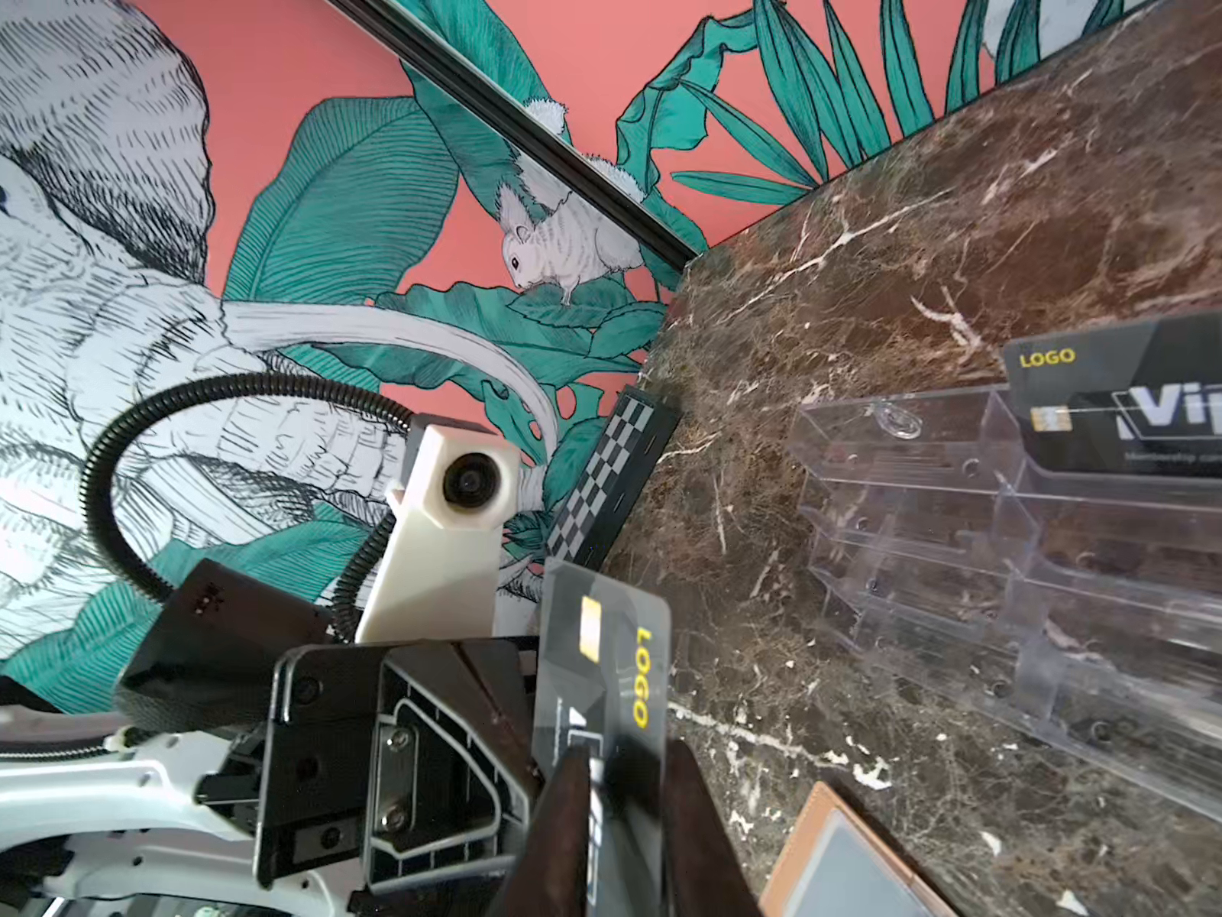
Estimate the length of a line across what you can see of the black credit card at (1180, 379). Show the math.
Real span ~ 4.4 cm
Endpoints: (1180, 315), (1180, 475)
Apparent span = 475 - 315 = 160 px
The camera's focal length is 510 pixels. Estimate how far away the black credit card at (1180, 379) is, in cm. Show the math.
Distance = focal length * real span / apparent span = 510 * 4.4 / 160 = 14.0 cm
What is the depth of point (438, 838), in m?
0.14
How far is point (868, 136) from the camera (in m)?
0.52
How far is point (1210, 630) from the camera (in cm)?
18.7
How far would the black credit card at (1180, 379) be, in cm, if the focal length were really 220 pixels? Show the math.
Distance = focal length * real span / apparent span = 220 * 4.4 / 160 = 6.1 cm
